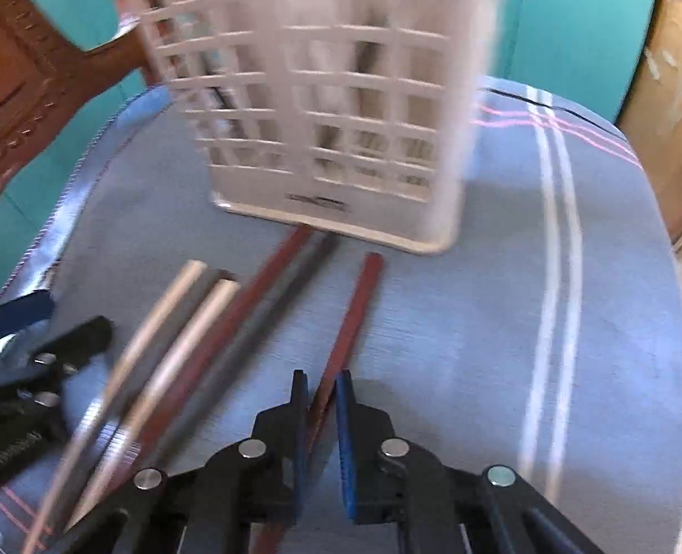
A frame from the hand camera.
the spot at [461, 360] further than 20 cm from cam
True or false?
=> false
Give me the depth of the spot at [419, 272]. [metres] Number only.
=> 0.153
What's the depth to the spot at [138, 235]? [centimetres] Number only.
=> 17.6
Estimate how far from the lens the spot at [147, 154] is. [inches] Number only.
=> 8.2
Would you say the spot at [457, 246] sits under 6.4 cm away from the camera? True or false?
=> false
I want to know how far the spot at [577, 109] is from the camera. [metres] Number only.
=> 0.205
